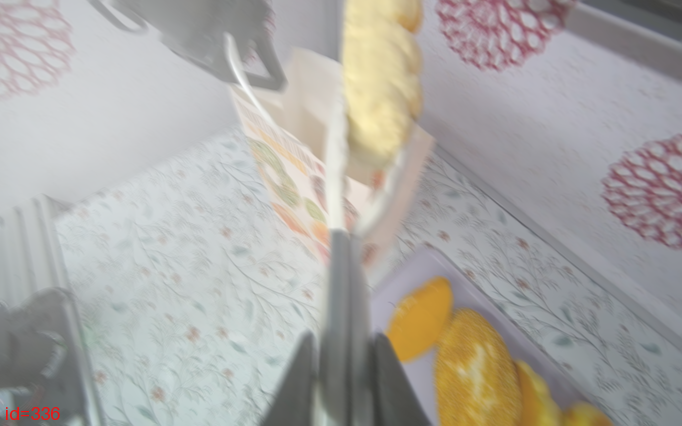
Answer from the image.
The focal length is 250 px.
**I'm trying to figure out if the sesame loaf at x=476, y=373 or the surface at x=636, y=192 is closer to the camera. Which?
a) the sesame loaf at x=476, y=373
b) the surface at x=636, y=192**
a) the sesame loaf at x=476, y=373

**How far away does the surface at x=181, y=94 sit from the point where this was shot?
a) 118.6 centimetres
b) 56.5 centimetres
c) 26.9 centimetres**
b) 56.5 centimetres

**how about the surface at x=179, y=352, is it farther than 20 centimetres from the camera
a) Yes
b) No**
a) Yes

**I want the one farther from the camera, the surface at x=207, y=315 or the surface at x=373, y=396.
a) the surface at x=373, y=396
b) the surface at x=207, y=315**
b) the surface at x=207, y=315

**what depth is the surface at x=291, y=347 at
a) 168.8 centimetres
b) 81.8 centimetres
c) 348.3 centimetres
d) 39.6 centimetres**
d) 39.6 centimetres

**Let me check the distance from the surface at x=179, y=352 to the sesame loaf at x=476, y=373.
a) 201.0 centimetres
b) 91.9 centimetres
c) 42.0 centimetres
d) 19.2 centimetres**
c) 42.0 centimetres

